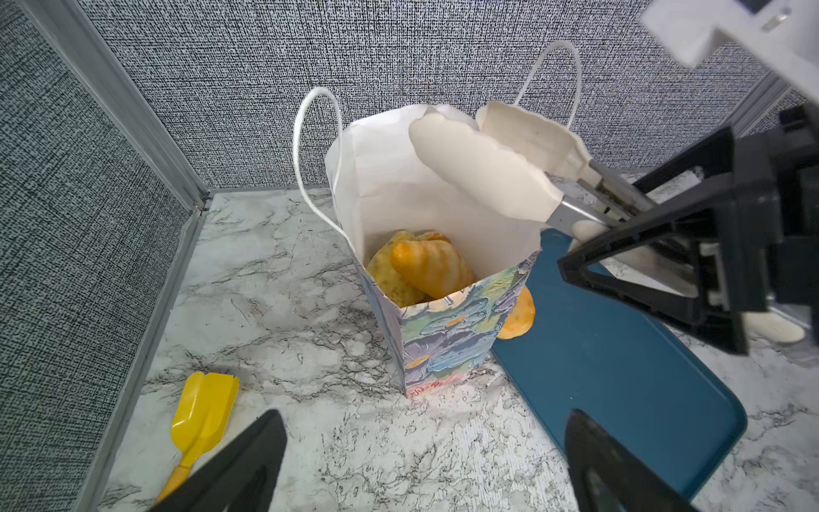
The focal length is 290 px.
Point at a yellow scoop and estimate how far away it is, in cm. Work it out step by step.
Pixel: (208, 393)
Edge pixels: (171, 431), (215, 445)
Span in the image = sqrt((215 - 171)**2 + (445 - 431)**2) = 46 px
Actual span ~ 5.7 cm
Distance from the camera = focal length * actual span / span in the image = 290 * 5.7 / 46 = 35.9 cm
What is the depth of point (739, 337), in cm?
11.7
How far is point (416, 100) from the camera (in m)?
0.544
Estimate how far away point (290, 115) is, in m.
0.533
